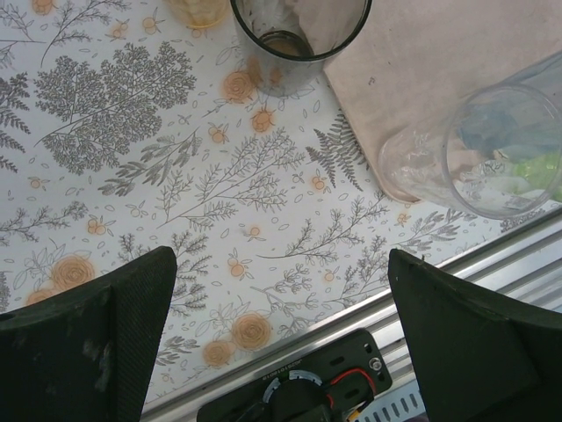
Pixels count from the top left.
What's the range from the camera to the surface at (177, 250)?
337 mm
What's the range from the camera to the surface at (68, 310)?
78 mm
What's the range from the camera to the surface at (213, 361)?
350 mm
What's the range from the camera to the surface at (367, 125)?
339 mm
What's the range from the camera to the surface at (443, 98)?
344 mm
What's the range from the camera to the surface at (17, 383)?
62 mm
